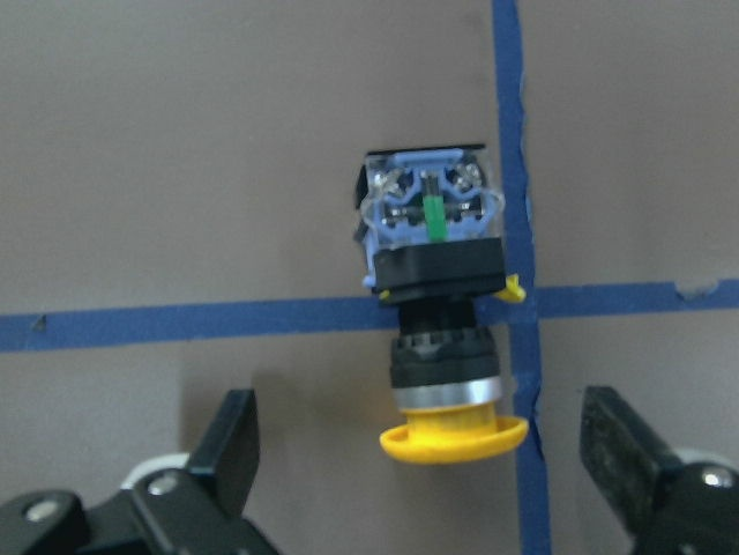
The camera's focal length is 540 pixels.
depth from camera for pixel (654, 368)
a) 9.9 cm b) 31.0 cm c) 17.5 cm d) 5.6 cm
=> c
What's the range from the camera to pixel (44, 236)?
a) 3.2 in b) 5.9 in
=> b
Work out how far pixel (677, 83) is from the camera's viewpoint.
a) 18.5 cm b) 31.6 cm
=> a
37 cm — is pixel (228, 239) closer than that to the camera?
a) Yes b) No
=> a
